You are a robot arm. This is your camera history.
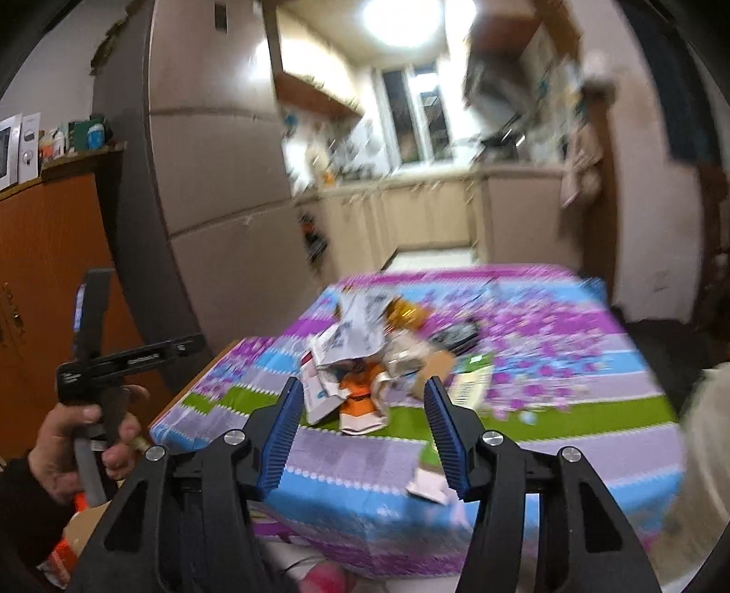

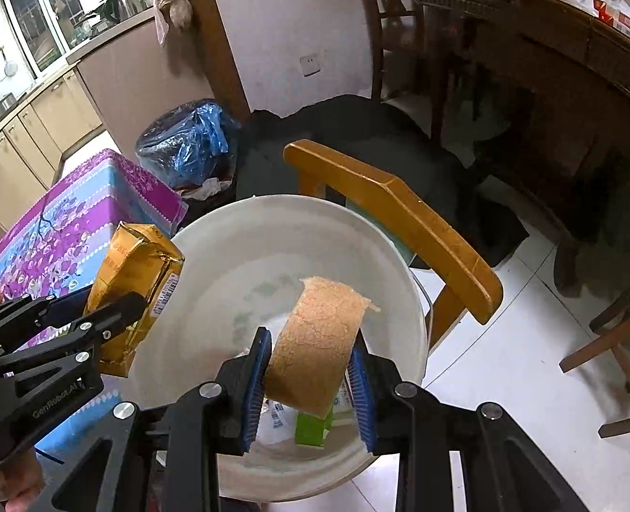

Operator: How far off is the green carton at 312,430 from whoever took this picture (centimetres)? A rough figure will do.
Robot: 29 centimeters.
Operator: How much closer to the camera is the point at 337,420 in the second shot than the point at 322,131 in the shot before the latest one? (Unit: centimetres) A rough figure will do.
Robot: 236 centimeters.
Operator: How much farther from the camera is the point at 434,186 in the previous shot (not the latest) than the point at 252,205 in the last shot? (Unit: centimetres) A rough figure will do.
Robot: 237 centimeters.
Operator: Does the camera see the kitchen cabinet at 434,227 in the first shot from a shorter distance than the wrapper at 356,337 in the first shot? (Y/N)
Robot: N.
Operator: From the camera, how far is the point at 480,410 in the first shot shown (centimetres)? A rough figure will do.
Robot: 27 centimeters.
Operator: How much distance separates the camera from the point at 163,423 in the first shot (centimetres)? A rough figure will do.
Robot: 36 centimeters.
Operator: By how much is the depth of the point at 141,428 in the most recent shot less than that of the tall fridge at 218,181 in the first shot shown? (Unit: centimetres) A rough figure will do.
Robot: 61 centimeters.
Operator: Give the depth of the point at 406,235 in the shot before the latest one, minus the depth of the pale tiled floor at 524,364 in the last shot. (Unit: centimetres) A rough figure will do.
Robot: 235 centimeters.
